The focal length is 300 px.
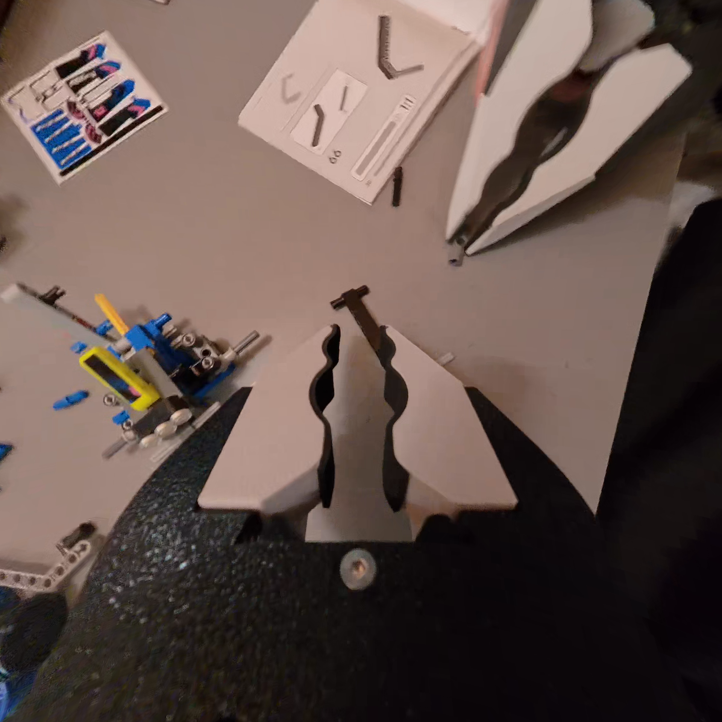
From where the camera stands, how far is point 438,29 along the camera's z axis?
0.668 ft

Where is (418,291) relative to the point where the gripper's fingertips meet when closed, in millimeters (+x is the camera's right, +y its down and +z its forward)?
(35, -27, 30)

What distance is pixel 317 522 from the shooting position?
0.17 meters

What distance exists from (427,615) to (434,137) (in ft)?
0.79

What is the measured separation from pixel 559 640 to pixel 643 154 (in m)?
0.27

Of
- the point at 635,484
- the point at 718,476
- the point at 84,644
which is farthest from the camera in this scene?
the point at 635,484

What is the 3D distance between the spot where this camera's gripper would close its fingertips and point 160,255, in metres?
0.14

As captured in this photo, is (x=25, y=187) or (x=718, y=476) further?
(x=25, y=187)

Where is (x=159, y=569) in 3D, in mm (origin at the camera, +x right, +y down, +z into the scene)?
(-35, 37, 53)

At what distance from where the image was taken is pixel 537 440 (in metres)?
0.17

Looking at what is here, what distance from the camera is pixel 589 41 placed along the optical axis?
120mm

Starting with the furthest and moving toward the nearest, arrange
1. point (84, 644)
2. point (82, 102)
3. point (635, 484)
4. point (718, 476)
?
point (82, 102), point (635, 484), point (718, 476), point (84, 644)

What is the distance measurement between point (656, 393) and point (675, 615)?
122 millimetres

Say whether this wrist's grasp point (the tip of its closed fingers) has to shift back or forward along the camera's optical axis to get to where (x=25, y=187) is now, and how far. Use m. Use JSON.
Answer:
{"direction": "forward", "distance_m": 0.041}

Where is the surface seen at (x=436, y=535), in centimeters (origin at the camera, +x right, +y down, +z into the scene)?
(1.4, 3.3, 5.8)

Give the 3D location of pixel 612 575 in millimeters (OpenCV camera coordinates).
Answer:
(44, 38, 54)

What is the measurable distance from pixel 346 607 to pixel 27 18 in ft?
1.29

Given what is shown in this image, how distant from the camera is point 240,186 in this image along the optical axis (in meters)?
0.19

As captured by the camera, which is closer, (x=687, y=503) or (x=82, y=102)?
(x=687, y=503)

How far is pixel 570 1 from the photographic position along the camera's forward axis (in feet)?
0.38

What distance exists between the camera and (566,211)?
0.19 metres

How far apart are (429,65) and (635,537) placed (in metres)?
0.32

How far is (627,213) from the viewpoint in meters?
0.19

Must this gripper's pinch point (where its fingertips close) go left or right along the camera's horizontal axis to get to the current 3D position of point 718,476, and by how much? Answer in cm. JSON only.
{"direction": "right", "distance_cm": 18.6}

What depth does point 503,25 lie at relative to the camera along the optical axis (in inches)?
4.87

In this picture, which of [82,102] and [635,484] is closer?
[635,484]

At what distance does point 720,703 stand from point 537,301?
23.4 centimetres
